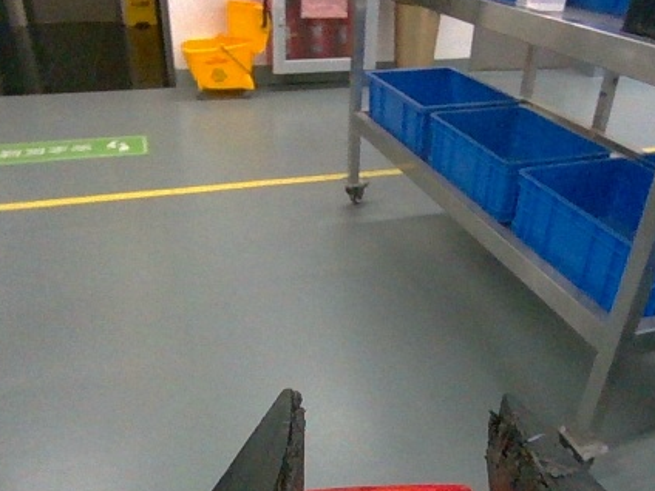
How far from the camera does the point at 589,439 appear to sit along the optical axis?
1.29 metres

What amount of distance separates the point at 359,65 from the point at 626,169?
3.608 feet

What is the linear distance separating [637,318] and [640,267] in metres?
0.11

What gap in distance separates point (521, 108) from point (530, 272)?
2.487ft

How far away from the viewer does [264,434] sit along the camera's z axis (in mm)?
82

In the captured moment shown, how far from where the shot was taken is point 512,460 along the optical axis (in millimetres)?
83

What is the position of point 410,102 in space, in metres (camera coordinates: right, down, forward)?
(0.260, -0.450, 1.985)

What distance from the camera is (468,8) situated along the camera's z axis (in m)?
1.56

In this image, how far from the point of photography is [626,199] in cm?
158.9

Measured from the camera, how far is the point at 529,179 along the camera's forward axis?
1441mm

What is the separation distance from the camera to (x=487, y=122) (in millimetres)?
1964

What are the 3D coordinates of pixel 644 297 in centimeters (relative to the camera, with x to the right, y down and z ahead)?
(57.7, 9.5, 111.5)

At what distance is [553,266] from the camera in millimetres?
1387

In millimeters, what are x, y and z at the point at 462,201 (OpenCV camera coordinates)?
(366, -117, 1690)

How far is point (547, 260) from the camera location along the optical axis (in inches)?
55.50

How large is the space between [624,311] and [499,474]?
1168 mm
